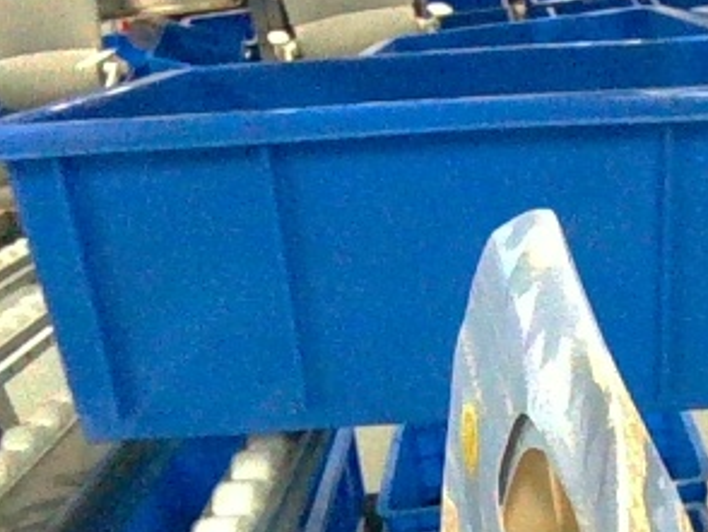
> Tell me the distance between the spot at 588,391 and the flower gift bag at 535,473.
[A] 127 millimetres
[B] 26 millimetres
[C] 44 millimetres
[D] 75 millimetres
B
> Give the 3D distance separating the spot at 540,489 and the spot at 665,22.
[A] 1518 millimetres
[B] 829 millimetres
B
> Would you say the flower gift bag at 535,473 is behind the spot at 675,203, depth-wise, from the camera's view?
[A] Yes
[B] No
B
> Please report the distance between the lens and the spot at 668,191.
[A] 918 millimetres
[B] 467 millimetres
B
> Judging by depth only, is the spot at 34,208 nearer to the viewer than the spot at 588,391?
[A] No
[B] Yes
A
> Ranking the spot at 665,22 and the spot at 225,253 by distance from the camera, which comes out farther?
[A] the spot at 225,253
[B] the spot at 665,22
B
